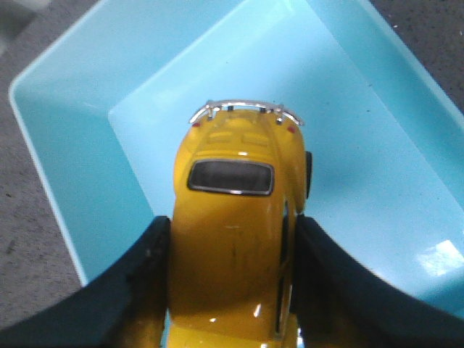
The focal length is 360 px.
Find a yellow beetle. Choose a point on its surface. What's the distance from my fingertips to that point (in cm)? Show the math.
Where the fingertips would meet: at (231, 261), depth ≈ 11.6 cm
Yellow beetle: at (242, 167), depth ≈ 10.8 cm
Ahead = object depth - fingertip depth = 10.8 - 11.6 = -0.8 cm
Right of the fingertips ≈ 0.3 cm
Down from the fingertips ≈ -3.1 cm
Straight-line distance = √(ahead² + right² + down²) = √((-0.8)² + 0.3² + (-3.1)²) = 3.2 cm
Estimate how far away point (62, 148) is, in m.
0.28
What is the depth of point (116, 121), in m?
0.35
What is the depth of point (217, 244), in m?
0.09
